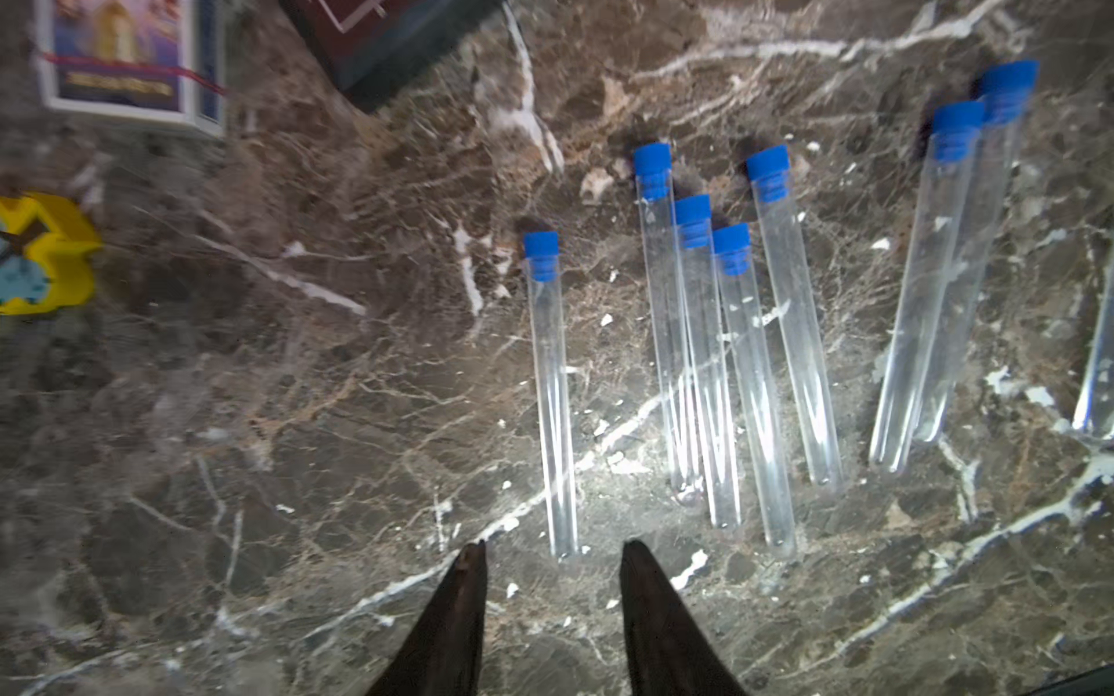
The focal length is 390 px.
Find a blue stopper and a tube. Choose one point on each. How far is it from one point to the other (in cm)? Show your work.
Blue stopper: at (957, 119), depth ≈ 16.5 cm
Tube: at (543, 242), depth ≈ 17.4 cm
Offset across the image ≈ 18.3 cm
Depth offset = 17.4 - 16.5 = 0.9 cm
Distance = √(offset across the image² + depth offset²) = √(18.3² + 0.9²) = 18.3 cm
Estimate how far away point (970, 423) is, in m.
0.20
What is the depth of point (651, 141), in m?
0.18
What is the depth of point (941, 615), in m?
0.21
